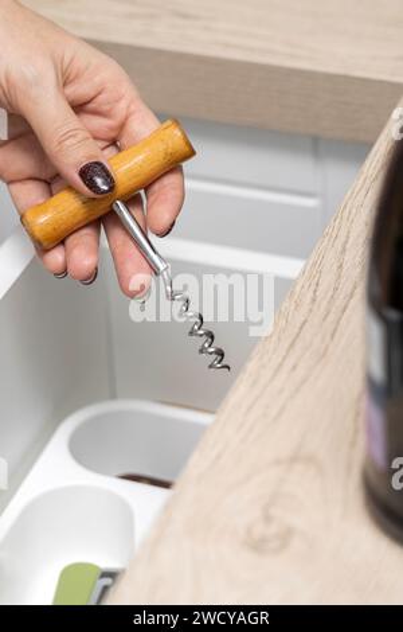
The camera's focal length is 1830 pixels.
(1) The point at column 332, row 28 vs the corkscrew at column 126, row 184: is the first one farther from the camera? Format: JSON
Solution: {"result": true}
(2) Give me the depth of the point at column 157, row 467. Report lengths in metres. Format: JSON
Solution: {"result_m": 0.981}
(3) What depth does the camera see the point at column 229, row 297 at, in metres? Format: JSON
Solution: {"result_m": 0.922}
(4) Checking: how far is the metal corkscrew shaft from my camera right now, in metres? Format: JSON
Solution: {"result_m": 0.856}
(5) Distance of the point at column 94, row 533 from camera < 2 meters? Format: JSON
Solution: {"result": true}
